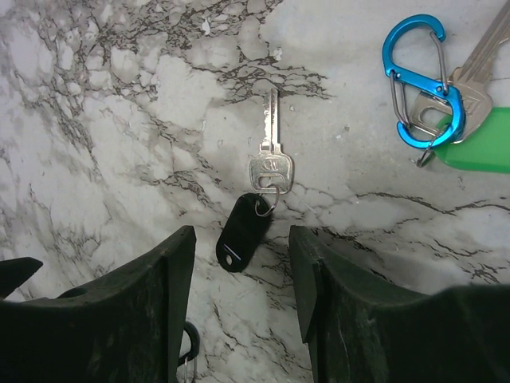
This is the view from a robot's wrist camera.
How close are the fingertips to the blue metal carabiner at <402, 75>, distance-wise in metres? Number only.

0.094

How much reach is still needed along the approach axis to get level with the silver metal key at <472, 77> in metres? Number only.

0.019

Which direction and how far sideways to align the fingertips with the green tag at <484, 152> in metres?

right: 0.086

Camera view: the silver metal key at <472, 77> left or right of the gripper?

right

